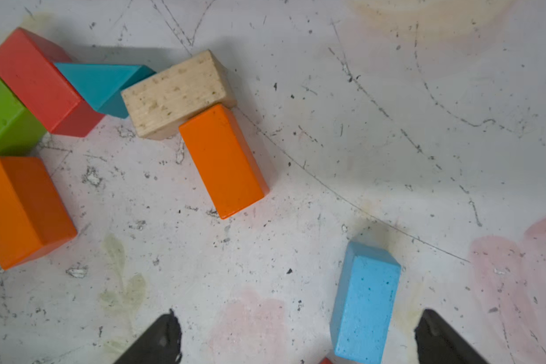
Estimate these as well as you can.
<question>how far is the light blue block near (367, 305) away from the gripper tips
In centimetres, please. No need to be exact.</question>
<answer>about 10 centimetres</answer>
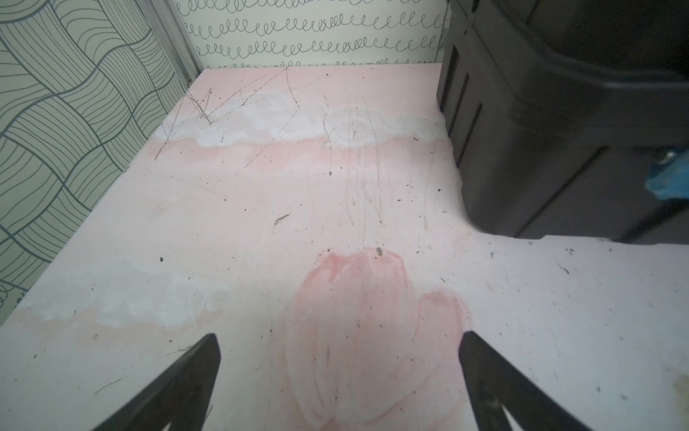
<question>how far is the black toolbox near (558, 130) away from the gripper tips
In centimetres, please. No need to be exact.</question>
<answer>about 13 centimetres</answer>
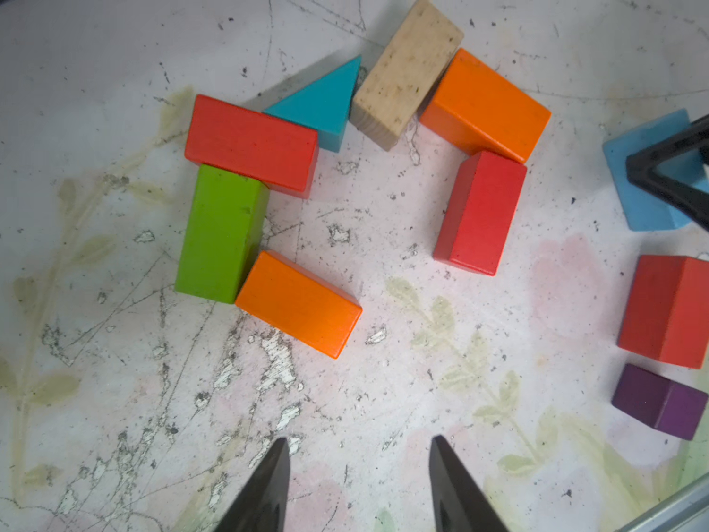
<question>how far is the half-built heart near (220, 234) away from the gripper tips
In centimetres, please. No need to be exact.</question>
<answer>about 12 centimetres</answer>
